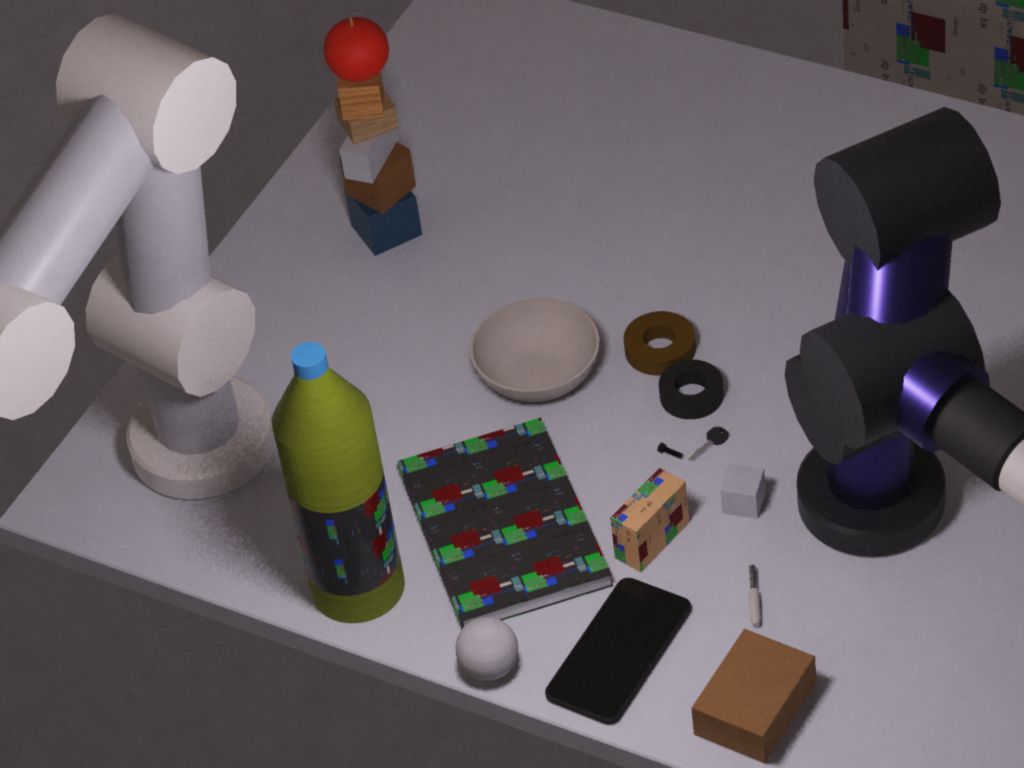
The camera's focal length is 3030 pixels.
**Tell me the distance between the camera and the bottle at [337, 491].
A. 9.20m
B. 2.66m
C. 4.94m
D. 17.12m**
B

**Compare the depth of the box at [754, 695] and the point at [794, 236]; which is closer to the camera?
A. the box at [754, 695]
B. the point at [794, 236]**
A

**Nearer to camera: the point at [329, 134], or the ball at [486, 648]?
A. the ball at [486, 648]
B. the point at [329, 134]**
A

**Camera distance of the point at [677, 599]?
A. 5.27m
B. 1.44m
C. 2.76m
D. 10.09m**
C

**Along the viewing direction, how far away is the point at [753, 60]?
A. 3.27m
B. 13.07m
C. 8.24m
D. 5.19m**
A

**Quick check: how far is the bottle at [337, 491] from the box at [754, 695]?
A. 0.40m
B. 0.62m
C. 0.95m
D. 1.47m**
A

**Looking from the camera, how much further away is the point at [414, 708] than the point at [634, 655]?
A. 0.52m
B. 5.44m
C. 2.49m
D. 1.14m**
D

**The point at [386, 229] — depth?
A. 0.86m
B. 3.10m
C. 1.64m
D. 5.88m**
B

